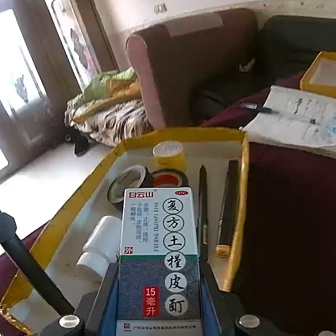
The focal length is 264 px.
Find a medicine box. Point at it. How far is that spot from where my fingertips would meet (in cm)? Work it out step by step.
Where the fingertips would meet: at (162, 274), depth ≈ 12.9 cm
Medicine box: at (159, 265), depth ≈ 11.1 cm
Ahead = object depth − fingertip depth = 11.1 − 12.9 = -1.8 cm
Right of the fingertips ≈ -0.1 cm
Down from the fingertips ≈ -0.9 cm
Distance = √(ahead² + right² + down²) = √((-1.8)² + (-0.1)² + (-0.9)²) = 2.0 cm
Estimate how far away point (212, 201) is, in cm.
29.1
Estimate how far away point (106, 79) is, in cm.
236.1
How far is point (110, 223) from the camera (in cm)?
25.4
